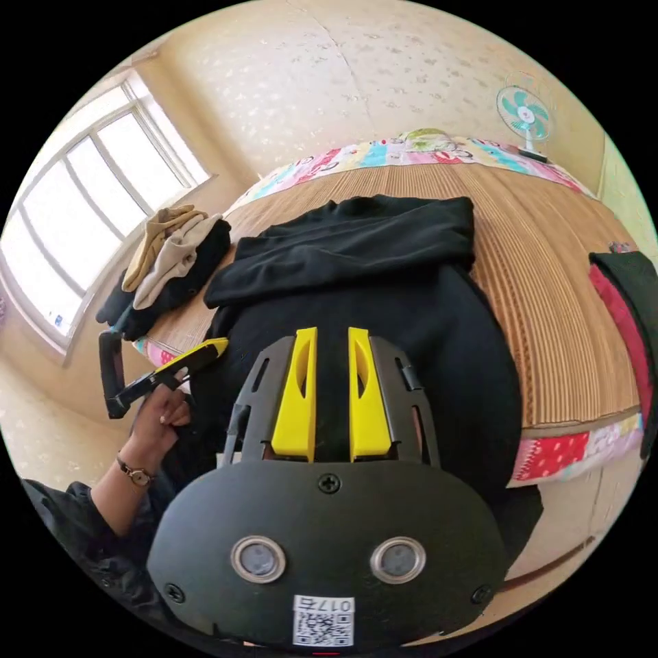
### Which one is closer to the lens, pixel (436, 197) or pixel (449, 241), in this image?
Pixel (449, 241) is in front.

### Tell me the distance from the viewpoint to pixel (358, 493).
Pixel (358, 493) sits about 4.2 centimetres away.

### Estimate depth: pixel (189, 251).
The camera is 48.6 centimetres from pixel (189, 251).

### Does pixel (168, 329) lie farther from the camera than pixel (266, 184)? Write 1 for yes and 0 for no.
0

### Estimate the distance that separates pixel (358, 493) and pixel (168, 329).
70.7 centimetres or so.

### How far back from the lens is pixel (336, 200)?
Estimated at 55.2 centimetres.

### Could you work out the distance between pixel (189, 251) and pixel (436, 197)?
Around 75.8 centimetres, point to point.

